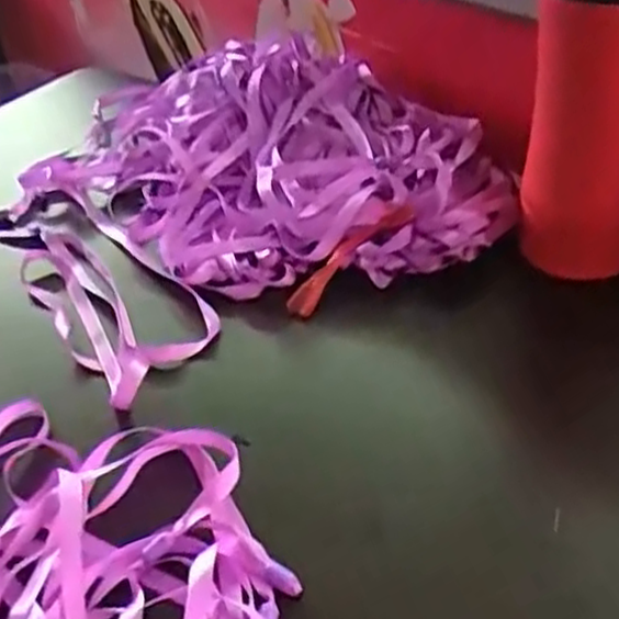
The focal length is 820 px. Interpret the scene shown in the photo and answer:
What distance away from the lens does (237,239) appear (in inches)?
21.49

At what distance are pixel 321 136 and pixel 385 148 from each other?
5.5 centimetres

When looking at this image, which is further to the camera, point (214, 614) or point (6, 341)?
point (6, 341)

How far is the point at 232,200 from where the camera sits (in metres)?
0.590

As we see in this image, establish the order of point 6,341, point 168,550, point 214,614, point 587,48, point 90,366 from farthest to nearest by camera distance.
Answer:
point 6,341, point 90,366, point 587,48, point 168,550, point 214,614

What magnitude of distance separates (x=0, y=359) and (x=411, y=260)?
0.286 metres

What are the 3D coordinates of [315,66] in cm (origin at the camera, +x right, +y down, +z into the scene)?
(0.5, -19.7, 66.9)

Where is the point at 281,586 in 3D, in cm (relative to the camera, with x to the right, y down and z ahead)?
(-1.2, 12.2, 36.0)

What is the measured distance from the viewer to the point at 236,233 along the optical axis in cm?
55.2

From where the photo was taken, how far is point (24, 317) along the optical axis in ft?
1.805

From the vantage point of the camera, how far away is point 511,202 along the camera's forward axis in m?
0.537

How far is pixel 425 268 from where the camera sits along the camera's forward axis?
51.9cm

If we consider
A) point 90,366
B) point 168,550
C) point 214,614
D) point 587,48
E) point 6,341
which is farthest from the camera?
point 6,341

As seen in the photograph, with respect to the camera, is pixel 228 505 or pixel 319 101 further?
pixel 319 101

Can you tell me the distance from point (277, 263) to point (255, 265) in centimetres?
1.5

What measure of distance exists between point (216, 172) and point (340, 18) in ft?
0.695

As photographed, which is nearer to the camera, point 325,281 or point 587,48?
point 587,48

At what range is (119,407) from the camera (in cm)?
45.2

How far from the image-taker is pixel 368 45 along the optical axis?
720mm

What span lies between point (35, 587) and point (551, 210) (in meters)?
0.348

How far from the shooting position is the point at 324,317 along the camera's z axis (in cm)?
50.9

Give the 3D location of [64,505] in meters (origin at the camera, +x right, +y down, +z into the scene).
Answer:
(-0.118, 0.095, 0.396)

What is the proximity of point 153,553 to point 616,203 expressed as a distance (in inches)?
12.88
